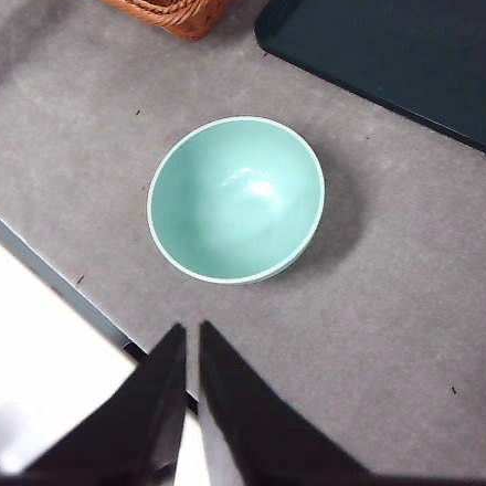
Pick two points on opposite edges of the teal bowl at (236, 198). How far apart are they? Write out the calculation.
Physical size ~ 12.2 cm
Edges: (148, 200), (323, 200)
Size in pixels = 323 - 148 = 175 px
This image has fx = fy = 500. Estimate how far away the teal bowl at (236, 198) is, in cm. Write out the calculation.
Distance from the camera = focal length * physical size / size in pixels = 500 * 12.2 / 175 = 34.9 cm
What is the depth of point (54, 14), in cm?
52.7
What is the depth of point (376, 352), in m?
0.319
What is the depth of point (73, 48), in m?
0.501
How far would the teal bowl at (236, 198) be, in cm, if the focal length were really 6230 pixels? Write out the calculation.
Distance from the camera = focal length * physical size / size in pixels = 6230 * 12.2 / 175 = 434.3 cm
